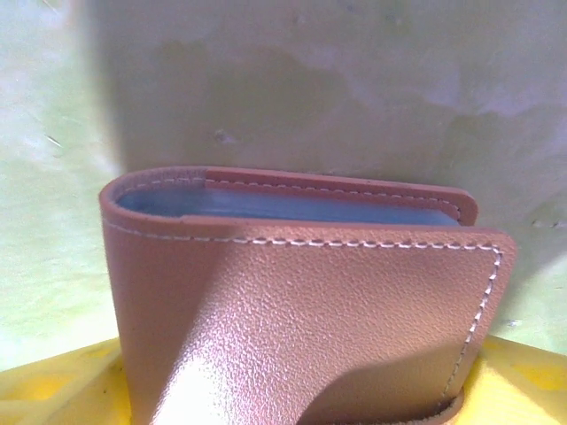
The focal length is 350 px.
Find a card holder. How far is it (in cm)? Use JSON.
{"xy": [284, 298], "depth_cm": 6.0}
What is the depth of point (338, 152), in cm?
7.4
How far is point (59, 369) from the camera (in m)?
0.07
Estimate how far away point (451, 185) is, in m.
0.08
